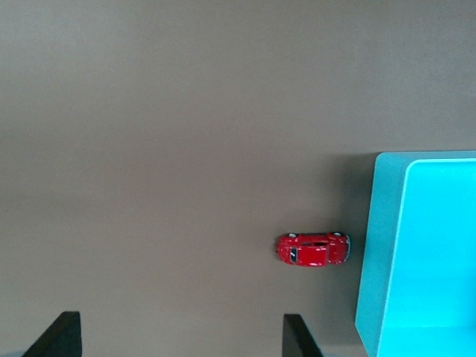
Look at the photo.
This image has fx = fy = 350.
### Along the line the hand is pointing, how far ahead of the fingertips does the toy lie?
13.3 inches

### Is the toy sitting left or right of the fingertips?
Right

